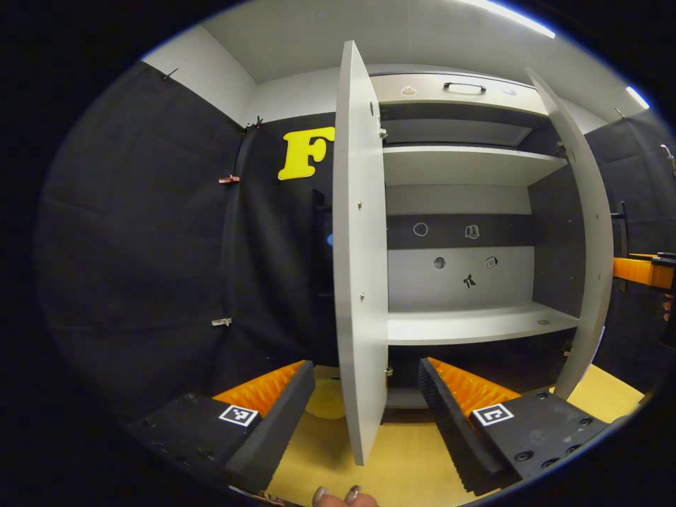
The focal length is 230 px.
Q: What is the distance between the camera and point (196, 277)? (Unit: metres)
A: The estimated depth of point (196, 277) from the camera is 0.776 metres.
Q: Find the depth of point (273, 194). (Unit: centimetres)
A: In camera coordinates, point (273, 194) has a depth of 100.4 centimetres.
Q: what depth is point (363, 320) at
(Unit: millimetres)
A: The distance between the lens and point (363, 320) is 218 millimetres.
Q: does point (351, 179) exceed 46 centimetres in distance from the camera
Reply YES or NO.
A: NO.
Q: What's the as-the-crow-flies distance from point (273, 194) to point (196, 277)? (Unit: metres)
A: As the crow flies, point (273, 194) to point (196, 277) is 0.544 metres.
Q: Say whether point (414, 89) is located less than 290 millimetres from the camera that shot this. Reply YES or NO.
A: NO.
